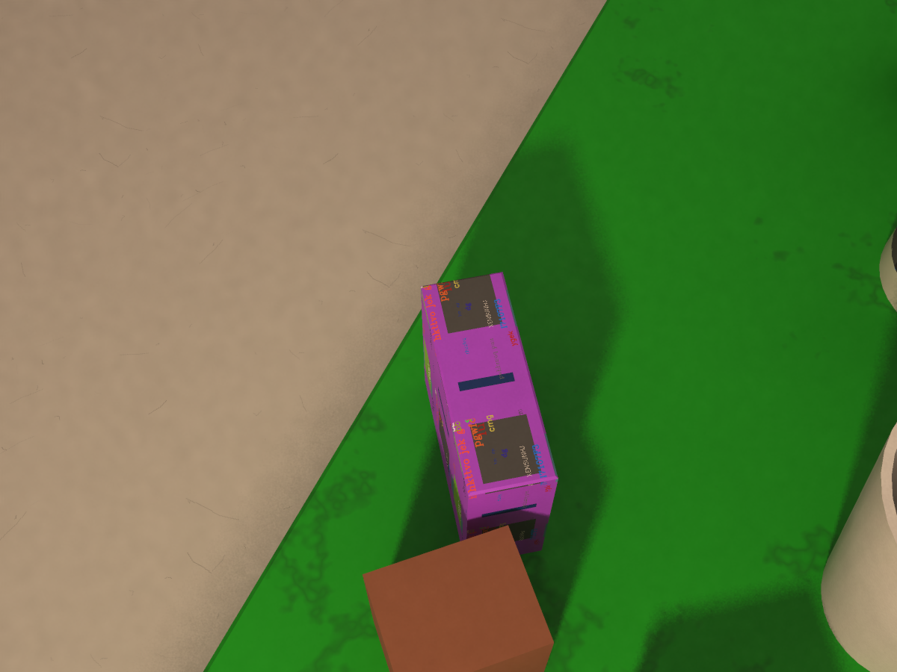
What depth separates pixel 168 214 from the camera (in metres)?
1.363

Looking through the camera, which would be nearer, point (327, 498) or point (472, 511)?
point (472, 511)

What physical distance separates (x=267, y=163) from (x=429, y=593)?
1114 millimetres

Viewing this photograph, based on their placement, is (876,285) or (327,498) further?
(876,285)

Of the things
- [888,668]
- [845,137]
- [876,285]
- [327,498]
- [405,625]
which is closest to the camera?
[405,625]

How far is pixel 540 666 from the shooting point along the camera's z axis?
1.202 ft

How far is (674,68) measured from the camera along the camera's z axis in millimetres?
525

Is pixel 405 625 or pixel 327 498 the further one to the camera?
pixel 327 498

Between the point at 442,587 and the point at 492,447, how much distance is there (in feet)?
0.150

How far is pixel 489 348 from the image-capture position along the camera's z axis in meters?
0.371

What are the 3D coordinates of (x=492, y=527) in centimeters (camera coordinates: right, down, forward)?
(1.5, 6.5, 37.9)

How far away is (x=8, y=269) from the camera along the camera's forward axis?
1327 mm

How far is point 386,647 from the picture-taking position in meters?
0.340

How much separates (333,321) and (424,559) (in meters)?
0.952

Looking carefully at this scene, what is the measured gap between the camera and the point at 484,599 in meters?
0.346

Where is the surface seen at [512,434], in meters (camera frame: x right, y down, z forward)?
(0.020, 0.031, 0.356)

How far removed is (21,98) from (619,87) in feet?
3.737

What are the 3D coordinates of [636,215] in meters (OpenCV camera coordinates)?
(0.081, -0.052, 0.485)

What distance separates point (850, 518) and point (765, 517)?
0.056 m

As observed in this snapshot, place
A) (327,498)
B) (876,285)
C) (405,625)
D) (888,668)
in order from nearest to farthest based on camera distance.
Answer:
(405,625) → (888,668) → (327,498) → (876,285)

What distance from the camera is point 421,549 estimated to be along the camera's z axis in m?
0.415

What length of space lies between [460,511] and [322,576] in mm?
62

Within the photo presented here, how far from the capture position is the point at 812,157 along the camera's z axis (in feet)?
1.640
